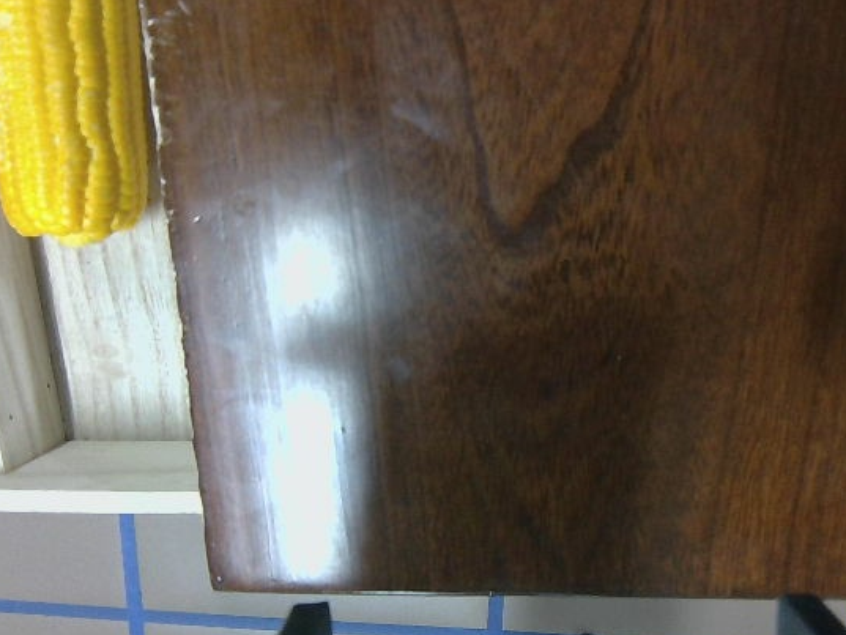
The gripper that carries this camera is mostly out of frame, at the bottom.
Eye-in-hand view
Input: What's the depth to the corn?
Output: 29.3 centimetres
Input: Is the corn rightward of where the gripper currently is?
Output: no
